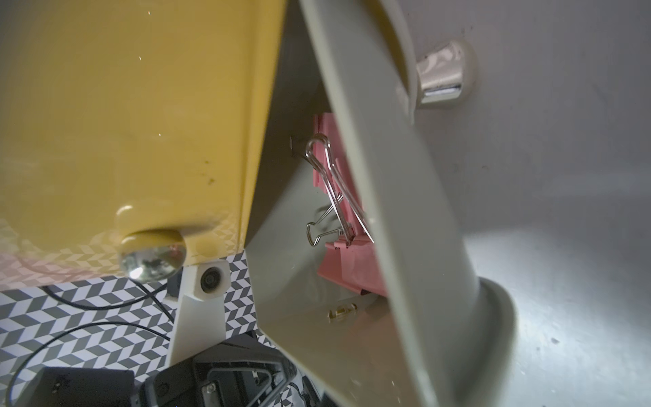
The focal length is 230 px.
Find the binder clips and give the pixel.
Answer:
(349, 257)

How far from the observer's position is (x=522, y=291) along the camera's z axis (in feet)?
0.327

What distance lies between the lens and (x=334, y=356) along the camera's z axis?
0.112 m

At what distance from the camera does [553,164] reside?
84mm

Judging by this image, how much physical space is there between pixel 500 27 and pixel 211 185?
0.120 m

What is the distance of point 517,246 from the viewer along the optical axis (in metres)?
0.099

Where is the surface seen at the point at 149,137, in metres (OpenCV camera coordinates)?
(-0.036, -0.013, 0.044)

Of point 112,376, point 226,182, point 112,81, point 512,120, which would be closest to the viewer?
point 112,81

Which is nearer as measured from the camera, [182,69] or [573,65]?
[182,69]

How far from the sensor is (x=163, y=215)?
72mm

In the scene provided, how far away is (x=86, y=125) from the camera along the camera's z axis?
0.039 metres

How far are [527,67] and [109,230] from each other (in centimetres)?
15.3

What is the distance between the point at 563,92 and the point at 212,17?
10.8 cm

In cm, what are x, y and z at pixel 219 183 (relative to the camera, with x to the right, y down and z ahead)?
(-3.3, -0.7, 6.5)

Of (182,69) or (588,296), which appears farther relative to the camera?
(588,296)

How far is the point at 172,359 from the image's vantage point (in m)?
0.183

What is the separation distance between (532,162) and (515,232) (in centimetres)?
2.8

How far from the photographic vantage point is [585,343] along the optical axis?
85 mm
